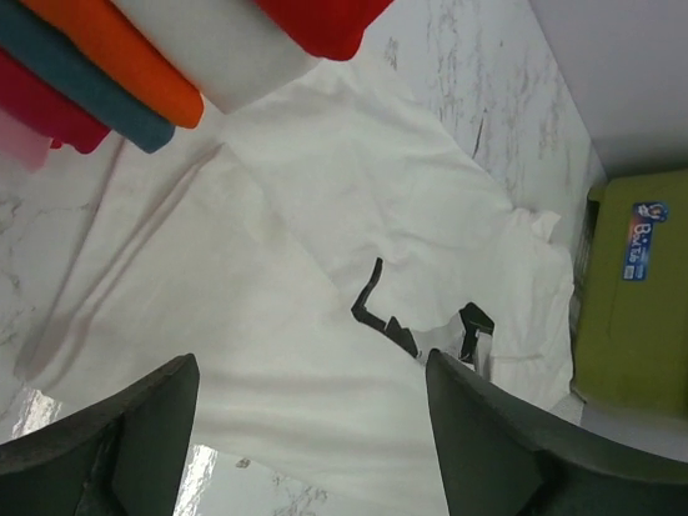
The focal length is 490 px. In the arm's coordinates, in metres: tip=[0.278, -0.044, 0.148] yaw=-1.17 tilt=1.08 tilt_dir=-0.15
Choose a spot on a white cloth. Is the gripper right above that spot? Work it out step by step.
White cloth: pixel (226, 46)
Going straight down, the gripper lands at: (121, 332)
Offset right in the image ≈ -0.023 m (measured parallel to the ground, though from here the point appears right of the landing spot)
Offset up in the image ≈ 0.091 m
Image right, in the arm's axes = (cos(yaw), sin(yaw)) = (cos(-1.17), sin(-1.17)) = (0.390, -0.921)
Image up, in the arm's axes = (-sin(yaw), cos(yaw)) = (0.921, 0.390)
Move = offset right · image right + offset up · image up = -0.023 · (0.390, -0.921) + 0.091 · (0.921, 0.390) = (0.075, 0.057) m
New position = tip + move = (0.278, -0.044) + (0.075, 0.057) = (0.353, 0.013) m
Distance to move = √(0.075² + 0.057²) = 0.094 m
Lined up (within 0.02 m)? 0.094 ≥ 0.02, so no
